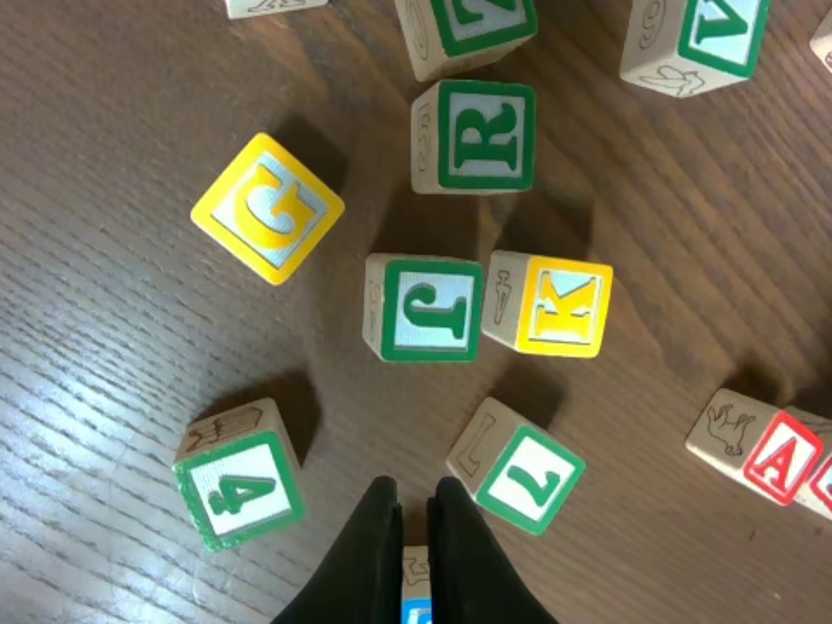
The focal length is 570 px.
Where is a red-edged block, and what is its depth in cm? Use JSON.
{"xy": [786, 453], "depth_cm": 20.8}
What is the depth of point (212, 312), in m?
0.18
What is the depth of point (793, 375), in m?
0.24
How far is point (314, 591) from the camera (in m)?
0.06
